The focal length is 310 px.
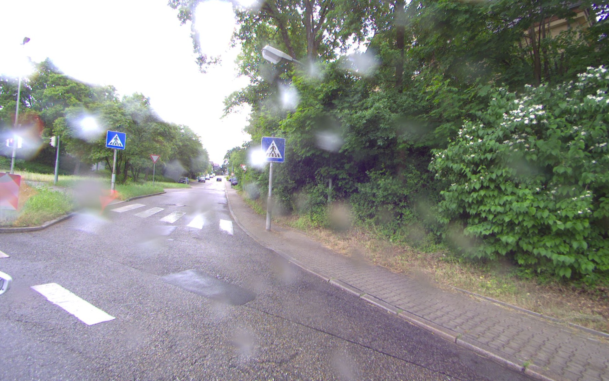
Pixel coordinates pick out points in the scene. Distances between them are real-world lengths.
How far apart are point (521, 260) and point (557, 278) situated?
57 cm

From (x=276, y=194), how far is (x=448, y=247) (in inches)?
341

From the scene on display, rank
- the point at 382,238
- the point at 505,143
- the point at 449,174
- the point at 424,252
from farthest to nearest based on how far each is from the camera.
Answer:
the point at 382,238
the point at 424,252
the point at 449,174
the point at 505,143

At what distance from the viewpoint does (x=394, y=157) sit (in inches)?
397

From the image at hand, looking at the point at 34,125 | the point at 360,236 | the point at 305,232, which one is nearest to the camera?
the point at 360,236

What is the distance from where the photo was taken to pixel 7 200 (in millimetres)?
6767

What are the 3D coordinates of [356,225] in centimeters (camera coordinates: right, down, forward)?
(160, 81, 987)

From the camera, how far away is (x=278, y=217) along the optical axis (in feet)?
45.1

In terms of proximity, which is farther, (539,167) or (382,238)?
(382,238)

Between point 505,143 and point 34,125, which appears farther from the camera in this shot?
point 34,125

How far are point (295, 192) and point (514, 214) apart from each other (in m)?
10.0

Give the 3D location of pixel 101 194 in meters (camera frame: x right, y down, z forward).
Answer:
(-10.74, -0.23, 16.44)

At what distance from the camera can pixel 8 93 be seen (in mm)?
38381

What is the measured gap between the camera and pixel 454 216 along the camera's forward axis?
279 inches

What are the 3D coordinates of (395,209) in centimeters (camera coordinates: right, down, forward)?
(260, 29, 914)

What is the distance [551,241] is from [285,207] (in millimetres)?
9524

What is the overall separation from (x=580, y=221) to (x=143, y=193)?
20.4 meters

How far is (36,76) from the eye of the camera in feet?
128

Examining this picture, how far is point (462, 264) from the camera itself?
22.4 ft

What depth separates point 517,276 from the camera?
5898 mm

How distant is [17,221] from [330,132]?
800cm

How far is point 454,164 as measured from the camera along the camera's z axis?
6.28 metres

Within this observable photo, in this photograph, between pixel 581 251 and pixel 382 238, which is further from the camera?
pixel 382 238
